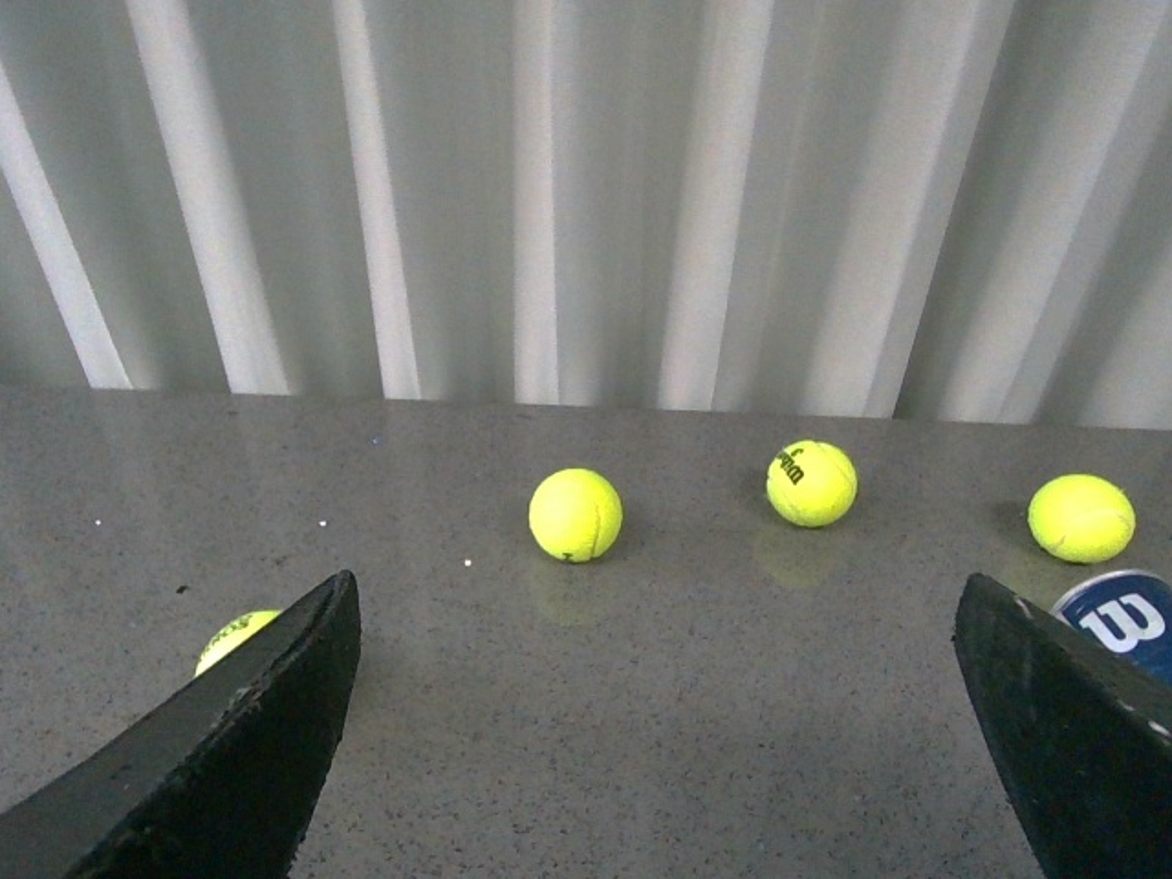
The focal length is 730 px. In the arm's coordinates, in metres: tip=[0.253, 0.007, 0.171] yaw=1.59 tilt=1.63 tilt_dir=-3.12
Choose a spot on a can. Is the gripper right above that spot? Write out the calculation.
Can: pixel (1101, 612)
Where the gripper would land: below the picture
Error right in the picture ≈ 0.221 m
Error up in the picture ≈ 0.172 m
Picture right, in the arm's axes = (cos(yaw), sin(yaw)) = (cos(1.59), sin(1.59)) = (-0.019, 1.000)
Picture up, in the arm's axes = (-sin(yaw), cos(yaw)) = (-1.000, -0.019)
Move = error right * picture right + error up * picture up = 0.221 * (-0.019, 1.000) + 0.172 * (-1.000, -0.019) = (-0.176, 0.218) m
New position = tip + move = (0.253, 0.007) + (-0.176, 0.218) = (0.077, 0.225) m
Length of the move = sqrt((-0.176)^2 + 0.218^2) = 0.280 m
Lined up (within 0.02 m)? 0.280 >= 0.02, so no
